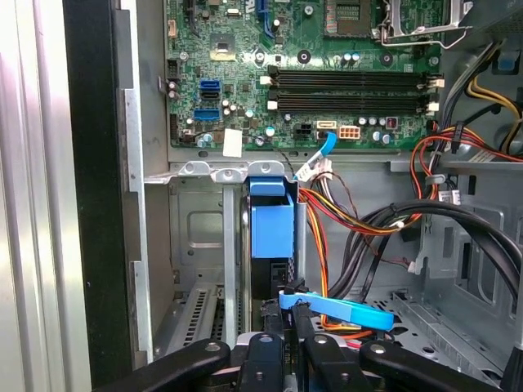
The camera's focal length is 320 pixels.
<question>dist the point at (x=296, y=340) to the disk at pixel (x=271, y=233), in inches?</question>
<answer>~2.1 inches.</answer>
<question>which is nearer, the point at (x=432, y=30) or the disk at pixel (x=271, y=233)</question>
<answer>The disk at pixel (x=271, y=233).</answer>
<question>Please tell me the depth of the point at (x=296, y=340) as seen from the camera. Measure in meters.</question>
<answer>~0.128 meters.</answer>
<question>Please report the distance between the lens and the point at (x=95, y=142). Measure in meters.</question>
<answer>~0.135 meters.</answer>
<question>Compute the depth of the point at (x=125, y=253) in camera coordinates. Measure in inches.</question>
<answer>~5.6 inches.</answer>
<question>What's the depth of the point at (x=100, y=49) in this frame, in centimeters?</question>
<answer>~13.0 centimeters.</answer>
